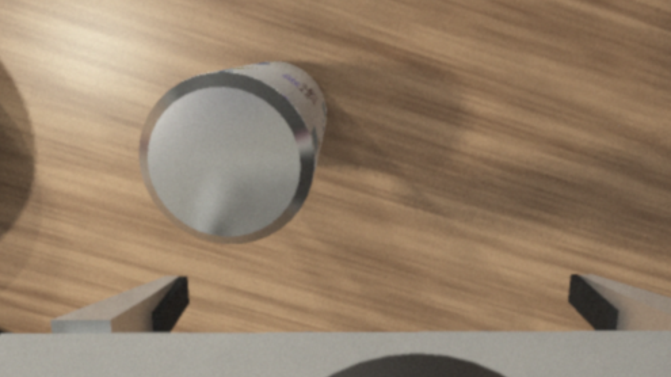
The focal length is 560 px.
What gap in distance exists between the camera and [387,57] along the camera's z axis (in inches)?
11.37

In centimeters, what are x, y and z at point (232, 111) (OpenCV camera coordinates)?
(-3.0, -2.2, 16.3)

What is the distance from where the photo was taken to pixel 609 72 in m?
0.289

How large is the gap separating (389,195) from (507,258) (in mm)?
77

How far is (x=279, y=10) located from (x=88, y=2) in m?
0.095

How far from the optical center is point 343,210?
309 millimetres

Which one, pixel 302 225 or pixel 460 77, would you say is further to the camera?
pixel 302 225

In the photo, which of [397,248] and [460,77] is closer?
[460,77]

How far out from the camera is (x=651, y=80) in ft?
0.950

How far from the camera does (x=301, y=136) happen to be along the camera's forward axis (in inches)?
6.53

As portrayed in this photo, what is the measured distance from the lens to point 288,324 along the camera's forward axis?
1.070 ft

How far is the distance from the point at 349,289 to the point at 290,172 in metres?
0.167

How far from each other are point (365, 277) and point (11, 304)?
0.205 m

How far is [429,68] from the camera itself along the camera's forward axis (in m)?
0.290

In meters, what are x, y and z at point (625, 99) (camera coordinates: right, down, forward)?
(0.152, -0.046, 0.292)

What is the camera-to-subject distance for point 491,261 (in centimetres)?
31.5
